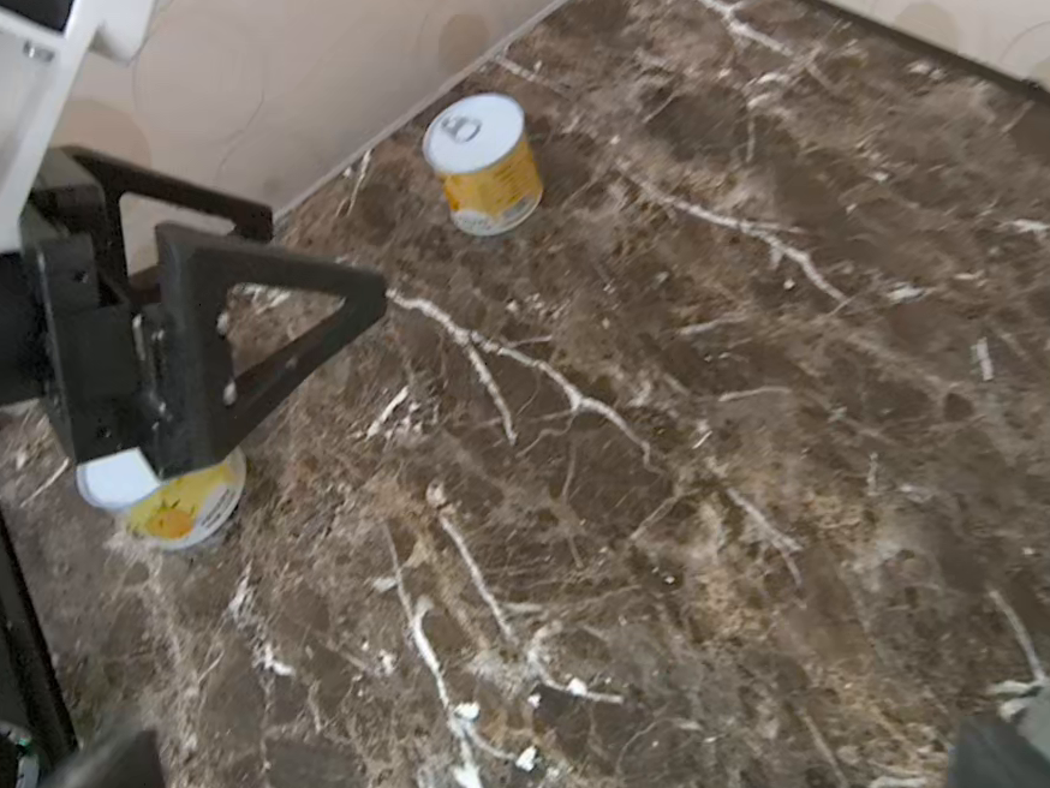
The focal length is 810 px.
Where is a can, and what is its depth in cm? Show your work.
Pixel: (477, 149)
Endpoints: (464, 99), (500, 233)
Apparent size = √((500 − 464)² + (233 − 99)²) = 139 px
Physical size ≈ 9.8 cm
Distance from the camera = focal length × physical size / apparent size = 810 × 9.8 / 139 = 57.1 cm
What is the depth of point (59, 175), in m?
0.27
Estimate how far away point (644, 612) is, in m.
0.43
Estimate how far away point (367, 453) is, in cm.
52.3
